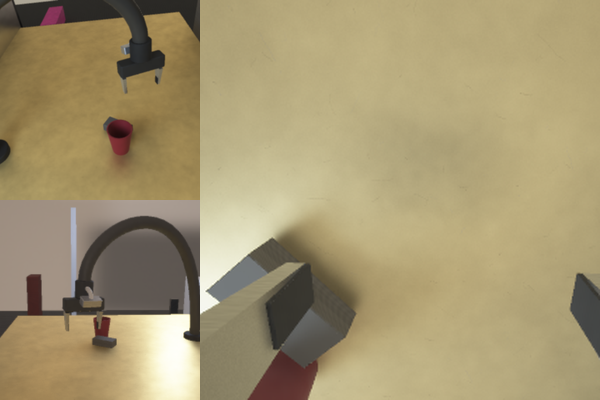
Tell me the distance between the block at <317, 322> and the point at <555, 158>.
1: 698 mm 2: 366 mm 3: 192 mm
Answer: 3: 192 mm
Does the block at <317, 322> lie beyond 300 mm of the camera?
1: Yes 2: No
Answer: 2: No
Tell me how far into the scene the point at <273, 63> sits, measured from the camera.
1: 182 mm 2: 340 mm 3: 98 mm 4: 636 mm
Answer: 1: 182 mm
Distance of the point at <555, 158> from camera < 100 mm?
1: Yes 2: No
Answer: 2: No
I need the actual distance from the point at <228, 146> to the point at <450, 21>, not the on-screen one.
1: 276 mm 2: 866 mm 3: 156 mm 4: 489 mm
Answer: 3: 156 mm
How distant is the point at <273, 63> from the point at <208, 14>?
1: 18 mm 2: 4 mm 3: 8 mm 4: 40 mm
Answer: 4: 40 mm
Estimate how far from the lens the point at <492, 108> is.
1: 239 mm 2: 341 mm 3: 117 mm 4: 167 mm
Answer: 4: 167 mm
